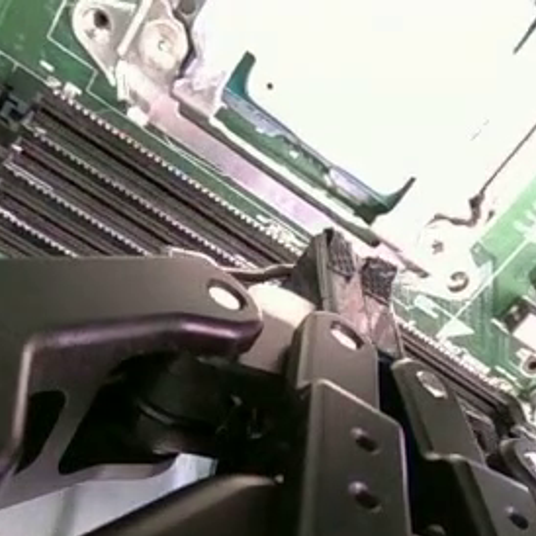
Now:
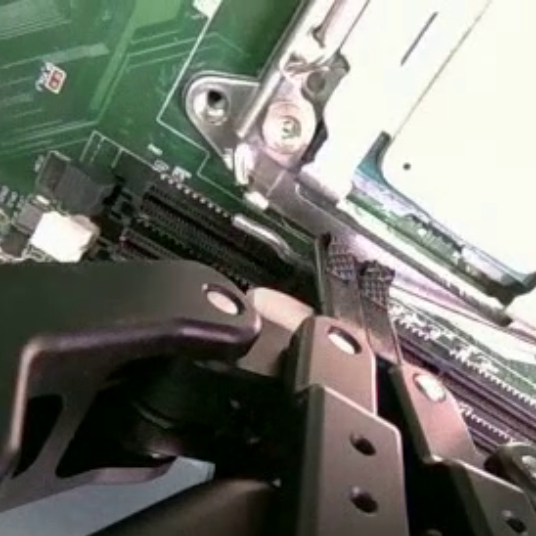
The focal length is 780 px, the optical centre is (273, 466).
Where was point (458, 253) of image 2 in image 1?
[327, 175]
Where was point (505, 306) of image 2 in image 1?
[370, 226]
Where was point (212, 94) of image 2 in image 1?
[98, 15]
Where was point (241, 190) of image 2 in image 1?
[124, 106]
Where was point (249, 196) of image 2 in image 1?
[131, 112]
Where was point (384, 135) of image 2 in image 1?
[248, 56]
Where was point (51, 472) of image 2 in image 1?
on the gripper
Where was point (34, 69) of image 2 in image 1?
out of view
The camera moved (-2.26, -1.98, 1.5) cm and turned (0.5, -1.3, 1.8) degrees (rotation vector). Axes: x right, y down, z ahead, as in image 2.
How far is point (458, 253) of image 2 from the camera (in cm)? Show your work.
In image 1: (327, 175)
Lens distortion: small
Corrected for the turn = (327, 175) rotated by (-0.5, 1.3, -1.8) degrees = (336, 180)
Disparity in x = 336 - 458 = -122 px
Pixels from centre = 336 - 273 = 63 px
Depth = (focal length × move right - pixels from centre × move ahead) / disparity = (780 × (-2.26) - 63 × 1.5) / (-122) = (-1762.8 - 94.5) / (-122) = -1857.3 / (-122) = 15.2 cm
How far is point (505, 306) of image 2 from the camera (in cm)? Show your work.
In image 1: (370, 226)
Lens distortion: small
Corrected for the turn = (370, 226) rotated by (-0.5, 1.3, -1.8) degrees = (380, 230)
Disparity in x = 380 - 505 = -125 px
Pixels from centre = 380 - 273 = 107 px
Depth = (focal length × move right - pixels from centre × move ahead) / disparity = (780 × (-2.26) - 107 × 1.5) / (-125) = (-1762.8 - 160.5) / (-125) = -1923.3 / (-125) = 15.4 cm
